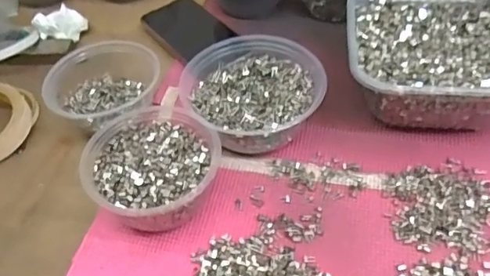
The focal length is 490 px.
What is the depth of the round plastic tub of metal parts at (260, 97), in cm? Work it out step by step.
Endpoints: (179, 92), (326, 92)
Physical size ≈ 14.9 cm
Size in the image = 326 - 179 = 147 px
Depth = focal length · physical size / size in the image = 490 · 14.9 / 147 = 49.7 cm
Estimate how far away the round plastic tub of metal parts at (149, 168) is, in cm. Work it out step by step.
Endpoints: (78, 168), (218, 168)
Physical size ≈ 12.6 cm
Size in the image = 218 - 78 = 140 px
Depth = focal length · physical size / size in the image = 490 · 12.6 / 140 = 44.1 cm
